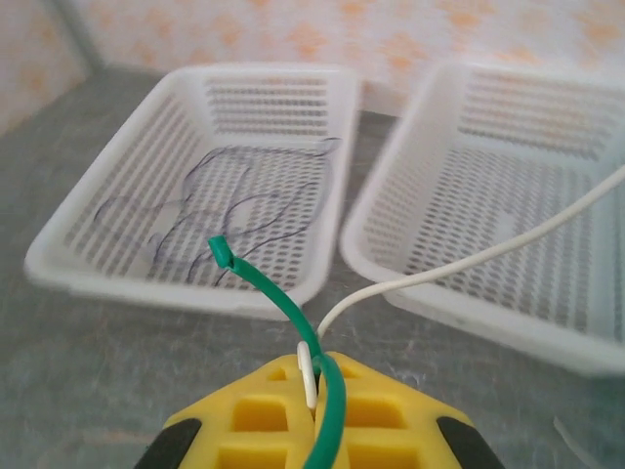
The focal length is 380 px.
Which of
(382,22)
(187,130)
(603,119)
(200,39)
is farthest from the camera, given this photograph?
(200,39)

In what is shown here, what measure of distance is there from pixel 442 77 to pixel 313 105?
0.166 meters

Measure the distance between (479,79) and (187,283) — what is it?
42.4 cm

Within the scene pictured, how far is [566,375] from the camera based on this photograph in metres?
0.324

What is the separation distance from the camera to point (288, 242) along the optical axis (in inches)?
17.07

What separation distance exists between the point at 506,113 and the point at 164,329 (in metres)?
0.475

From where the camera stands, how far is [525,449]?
29.3 cm

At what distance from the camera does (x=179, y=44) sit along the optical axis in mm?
668

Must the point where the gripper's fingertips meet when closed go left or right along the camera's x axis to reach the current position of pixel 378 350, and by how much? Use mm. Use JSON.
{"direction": "right", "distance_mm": 57}

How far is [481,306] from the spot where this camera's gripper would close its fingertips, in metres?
0.200

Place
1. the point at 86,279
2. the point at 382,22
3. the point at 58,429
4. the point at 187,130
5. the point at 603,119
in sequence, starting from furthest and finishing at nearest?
1. the point at 187,130
2. the point at 382,22
3. the point at 603,119
4. the point at 58,429
5. the point at 86,279

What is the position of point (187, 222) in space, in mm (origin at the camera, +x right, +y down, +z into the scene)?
(-157, -11, 467)

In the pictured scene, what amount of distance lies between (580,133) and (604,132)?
0.024 meters

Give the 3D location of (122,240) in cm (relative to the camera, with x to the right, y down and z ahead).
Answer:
(-21.0, 1.0, 41.2)

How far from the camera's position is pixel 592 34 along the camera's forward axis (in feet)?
1.332

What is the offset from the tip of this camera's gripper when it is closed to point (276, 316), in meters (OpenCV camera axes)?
(-0.038, 0.045, 0.267)

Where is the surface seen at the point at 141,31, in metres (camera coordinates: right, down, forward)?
(-0.318, -0.362, 0.686)

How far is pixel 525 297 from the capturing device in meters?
0.366

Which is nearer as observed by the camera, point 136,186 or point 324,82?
point 136,186

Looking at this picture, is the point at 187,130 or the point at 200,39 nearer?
the point at 187,130

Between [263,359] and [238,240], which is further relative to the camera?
[238,240]

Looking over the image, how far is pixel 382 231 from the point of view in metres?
0.359

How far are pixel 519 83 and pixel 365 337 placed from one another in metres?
0.353

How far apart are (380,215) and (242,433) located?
0.987 ft

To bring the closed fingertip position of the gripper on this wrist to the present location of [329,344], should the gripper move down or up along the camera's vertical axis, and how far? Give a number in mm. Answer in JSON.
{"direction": "down", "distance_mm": 72}

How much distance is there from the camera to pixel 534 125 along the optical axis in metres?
0.471

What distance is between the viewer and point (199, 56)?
66.8 cm
